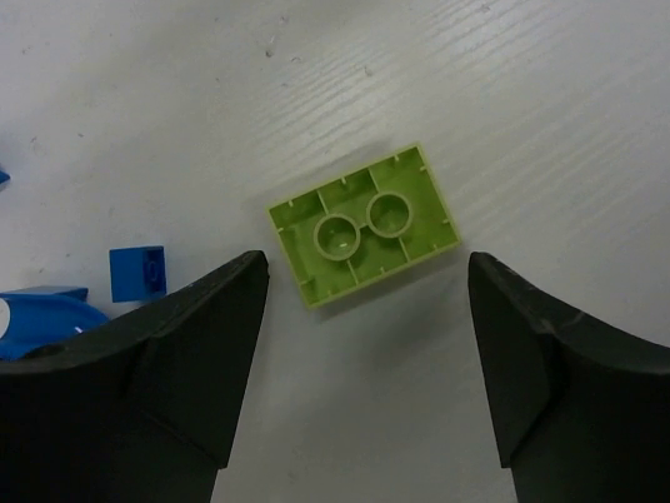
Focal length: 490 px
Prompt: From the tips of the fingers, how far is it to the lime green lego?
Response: 16 mm.

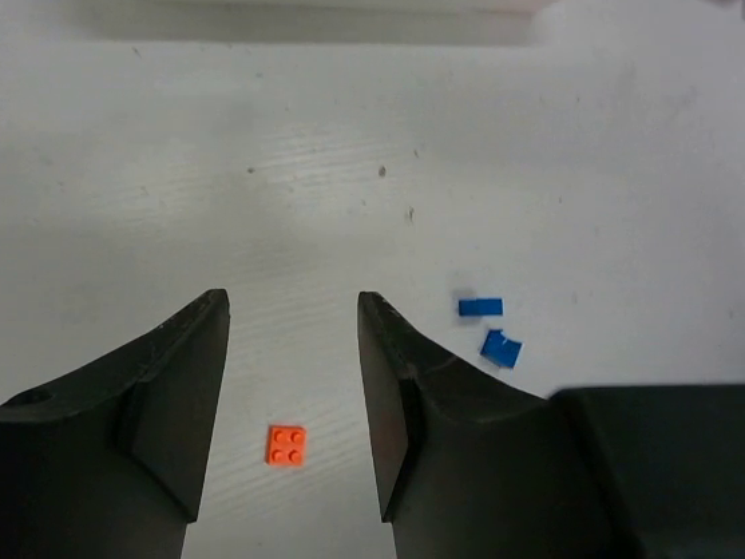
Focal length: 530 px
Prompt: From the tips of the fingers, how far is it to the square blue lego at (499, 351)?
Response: 168 mm.

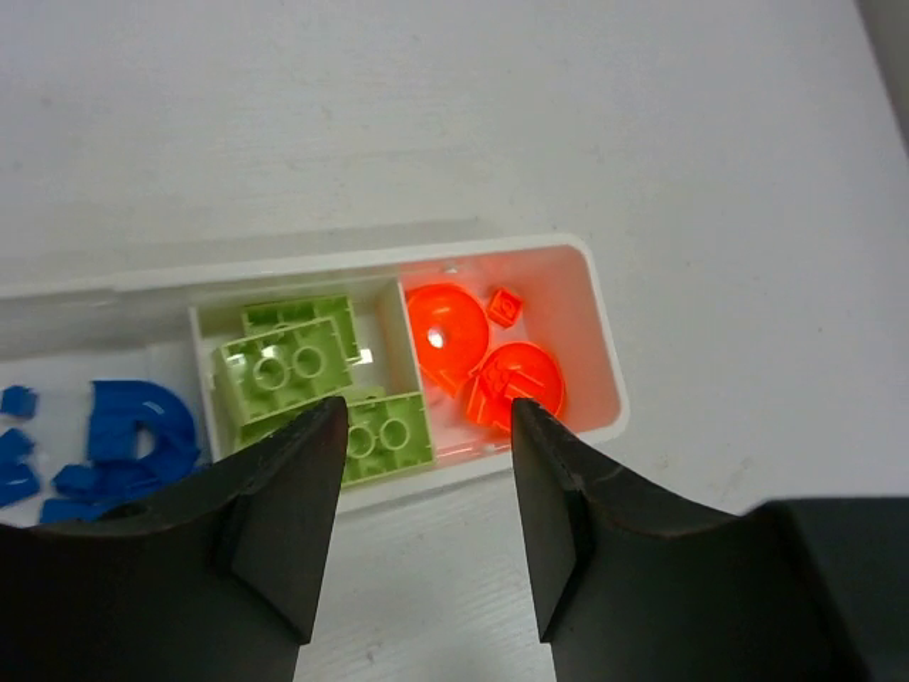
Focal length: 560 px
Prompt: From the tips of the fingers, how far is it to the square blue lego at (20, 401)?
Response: 178 mm.

